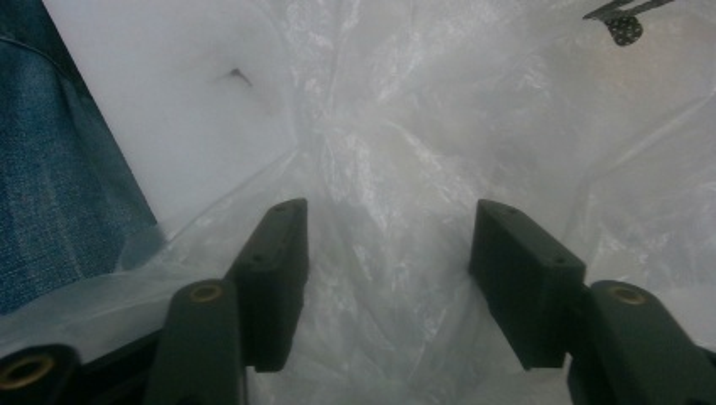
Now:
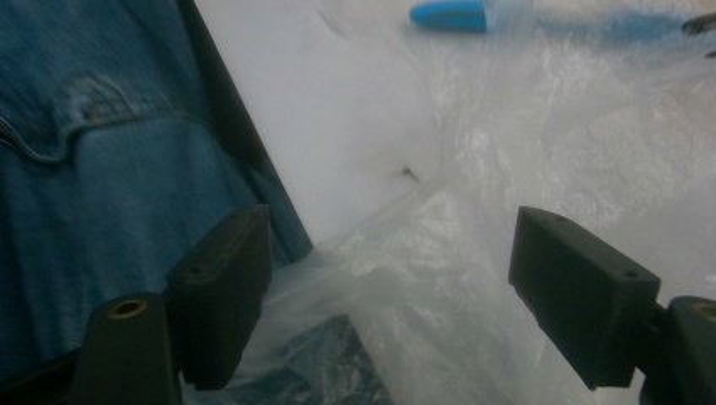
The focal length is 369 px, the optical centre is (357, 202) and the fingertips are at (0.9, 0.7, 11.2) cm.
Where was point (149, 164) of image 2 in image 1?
out of view
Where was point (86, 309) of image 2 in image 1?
out of view
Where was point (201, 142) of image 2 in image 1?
[35, 73]
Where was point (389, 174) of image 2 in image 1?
[215, 76]
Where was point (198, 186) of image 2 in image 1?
[23, 121]
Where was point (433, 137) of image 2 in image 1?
[266, 33]
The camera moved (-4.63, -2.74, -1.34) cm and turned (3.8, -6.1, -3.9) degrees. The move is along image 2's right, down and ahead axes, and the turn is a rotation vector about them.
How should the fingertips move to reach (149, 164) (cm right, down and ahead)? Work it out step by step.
Same point in image 1: out of view, so can't triangulate
Depth: about 19.7 cm
Right of the camera = (x - centre x) * depth / focal length = (149 - 357) * 19.7 / 369 = -11.1 cm
Down from the camera = (y - centre y) * depth / focal length = (164 - 202) * 19.7 / 369 = -2.0 cm
Offset = (right, down, depth) - fingertips = (-11.1, -2.0, 19.7) - (0.9, 0.7, 11.2) = (-12.0, -2.7, 8.5) cm
If I closed now, would that point be between the fingertips? no
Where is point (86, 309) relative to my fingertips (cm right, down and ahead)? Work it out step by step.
Same point in image 1: out of view, so can't triangulate
Depth: about 16.3 cm
Right of the camera = (x - centre x) * depth / focal length = (86 - 357) * 16.3 / 369 = -12.0 cm
Down from the camera = (y - centre y) * depth / focal length = (309 - 202) * 16.3 / 369 = 4.7 cm
Offset = (right, down, depth) - fingertips = (-12.0, 4.7, 16.3) - (0.9, 0.7, 11.2) = (-12.9, 4.0, 5.1) cm
If I closed now, would that point be between the fingertips? no
